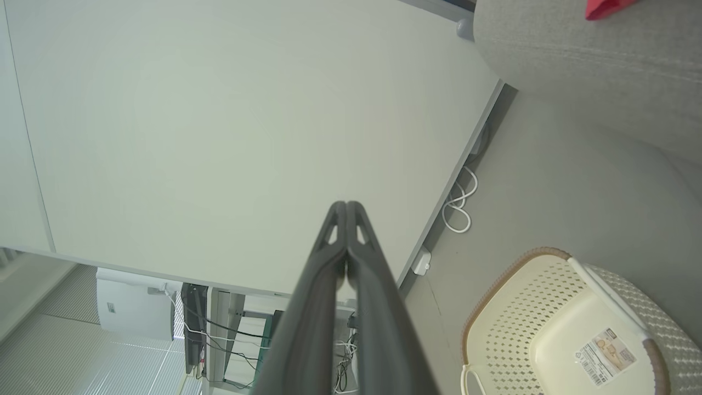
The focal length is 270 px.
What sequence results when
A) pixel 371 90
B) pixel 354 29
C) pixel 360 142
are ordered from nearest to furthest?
1. pixel 354 29
2. pixel 371 90
3. pixel 360 142

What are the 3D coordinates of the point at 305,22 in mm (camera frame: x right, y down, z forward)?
(-97, -384, 589)

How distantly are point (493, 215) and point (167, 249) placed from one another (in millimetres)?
989

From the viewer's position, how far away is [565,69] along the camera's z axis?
0.734 feet

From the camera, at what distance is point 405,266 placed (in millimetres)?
968

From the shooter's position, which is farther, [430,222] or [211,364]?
[211,364]

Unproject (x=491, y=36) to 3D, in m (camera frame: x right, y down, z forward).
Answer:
(0.175, -0.195, 0.322)

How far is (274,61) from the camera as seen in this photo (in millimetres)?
620

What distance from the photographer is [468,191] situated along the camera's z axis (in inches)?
32.99

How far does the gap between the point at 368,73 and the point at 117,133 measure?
25.76 inches

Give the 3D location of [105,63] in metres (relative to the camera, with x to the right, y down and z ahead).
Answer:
(-0.559, -0.302, 0.587)

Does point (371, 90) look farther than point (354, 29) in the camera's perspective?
Yes

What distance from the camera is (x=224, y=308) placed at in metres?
1.159

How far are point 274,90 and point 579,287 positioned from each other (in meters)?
0.735

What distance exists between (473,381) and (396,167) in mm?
531

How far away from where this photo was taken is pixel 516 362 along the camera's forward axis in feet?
1.633

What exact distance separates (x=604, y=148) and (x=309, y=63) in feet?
2.061

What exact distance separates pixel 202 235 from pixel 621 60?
37.38 inches

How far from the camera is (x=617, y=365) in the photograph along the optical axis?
37.1cm

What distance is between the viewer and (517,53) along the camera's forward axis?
0.281 m

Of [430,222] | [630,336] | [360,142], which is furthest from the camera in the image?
[430,222]

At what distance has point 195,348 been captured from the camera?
125.2 cm

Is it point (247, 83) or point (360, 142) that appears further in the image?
point (360, 142)
